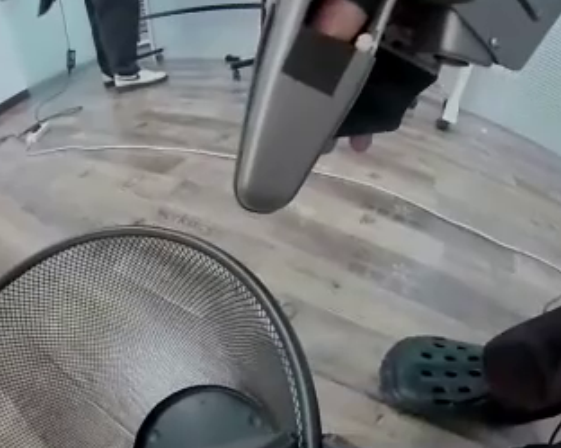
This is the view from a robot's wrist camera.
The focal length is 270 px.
the surface at (304, 265) camera distance ... 49 centimetres
Distance (the surface at (322, 265), the surface at (432, 364)) ... 26 centimetres
measured depth of the surface at (409, 292) ... 44 centimetres
nearer item, the surface at (322, 265) vs the surface at (385, 211) ... The surface at (322, 265)
the surface at (432, 364)/the surface at (398, 180) farther from lens ... The surface at (398, 180)
the surface at (385, 211) distance from the surface at (398, 180) ... 17 centimetres
